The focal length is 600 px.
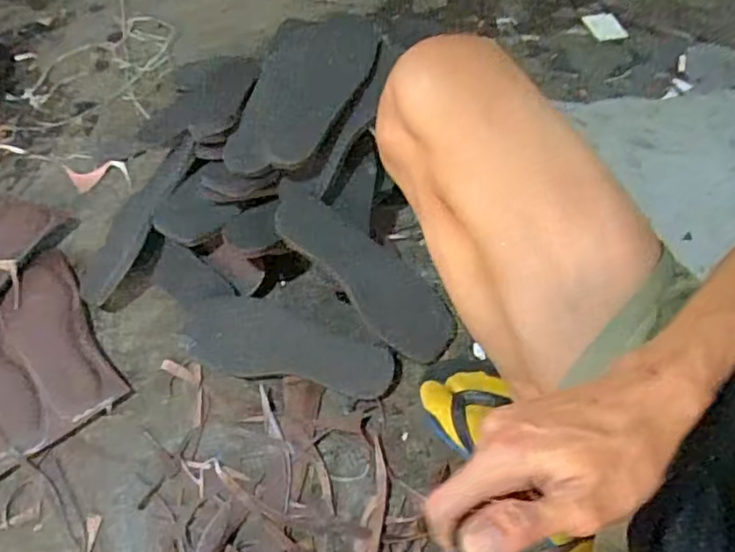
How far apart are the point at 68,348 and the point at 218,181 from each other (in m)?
0.28

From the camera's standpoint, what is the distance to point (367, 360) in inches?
29.12

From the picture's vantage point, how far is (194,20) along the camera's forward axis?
3.794 ft

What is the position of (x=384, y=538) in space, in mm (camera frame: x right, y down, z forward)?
(17, 272, 626)

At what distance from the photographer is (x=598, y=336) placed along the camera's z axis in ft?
1.48

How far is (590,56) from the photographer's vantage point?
1103 mm

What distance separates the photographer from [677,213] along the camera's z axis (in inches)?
33.65

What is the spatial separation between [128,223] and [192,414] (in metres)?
0.31

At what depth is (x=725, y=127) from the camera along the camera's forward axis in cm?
95.3

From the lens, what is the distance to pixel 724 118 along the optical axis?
0.97 metres

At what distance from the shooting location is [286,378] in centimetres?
73.2

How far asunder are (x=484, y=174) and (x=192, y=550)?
1.596 ft

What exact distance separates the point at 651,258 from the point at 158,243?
611 mm

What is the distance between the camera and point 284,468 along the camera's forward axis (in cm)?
67.1

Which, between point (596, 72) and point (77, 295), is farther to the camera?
point (596, 72)

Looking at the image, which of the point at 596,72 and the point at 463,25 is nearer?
the point at 596,72

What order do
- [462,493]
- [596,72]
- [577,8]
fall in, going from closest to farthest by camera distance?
1. [462,493]
2. [596,72]
3. [577,8]

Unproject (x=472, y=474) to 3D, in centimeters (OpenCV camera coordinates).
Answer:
(5.7, 10.8, 32.9)

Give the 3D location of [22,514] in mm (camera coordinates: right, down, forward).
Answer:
(-379, 262, 661)

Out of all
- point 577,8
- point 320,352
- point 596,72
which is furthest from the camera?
point 577,8

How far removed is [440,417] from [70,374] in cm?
45.2

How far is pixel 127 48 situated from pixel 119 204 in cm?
42.6

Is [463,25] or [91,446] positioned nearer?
[91,446]
